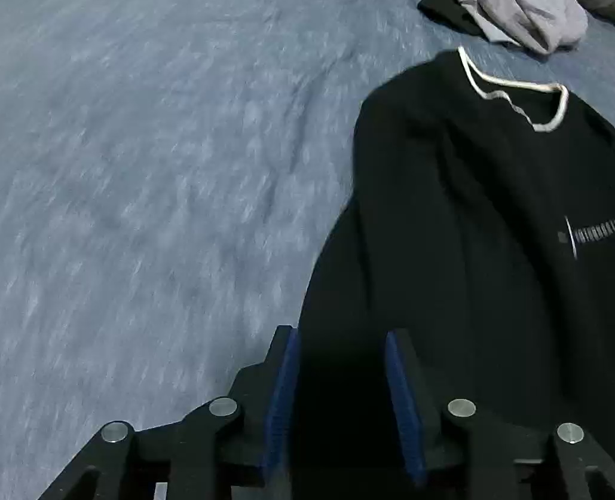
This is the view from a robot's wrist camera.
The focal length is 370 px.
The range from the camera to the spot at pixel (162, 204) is 0.22 m.
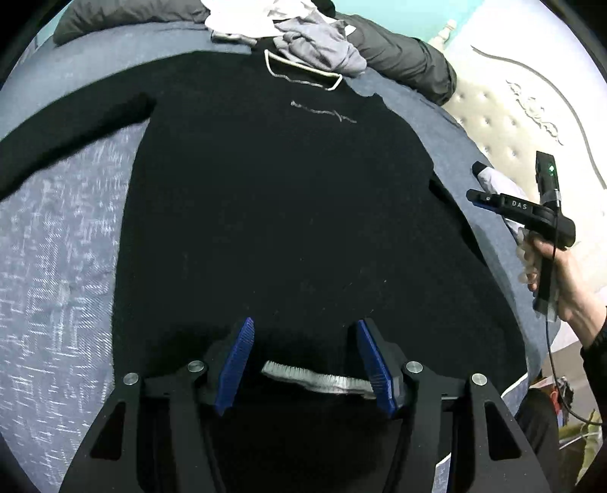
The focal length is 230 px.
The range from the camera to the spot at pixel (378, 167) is 0.26 m.
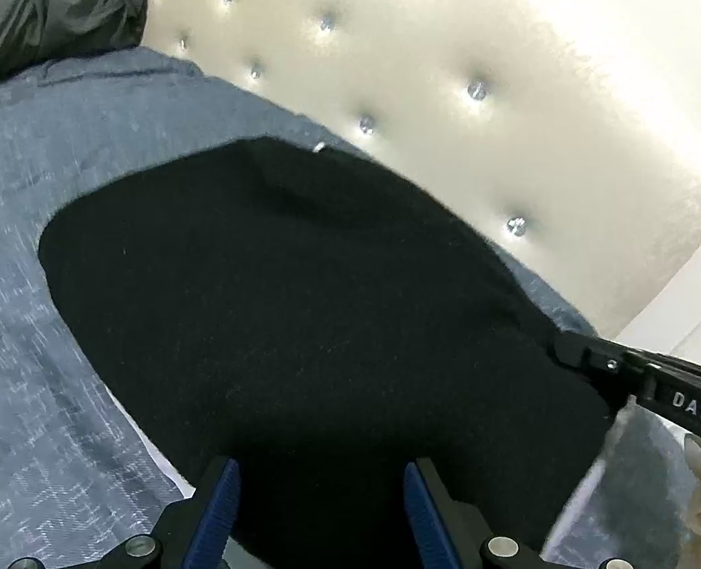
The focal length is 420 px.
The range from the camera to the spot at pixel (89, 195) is 0.22 m.
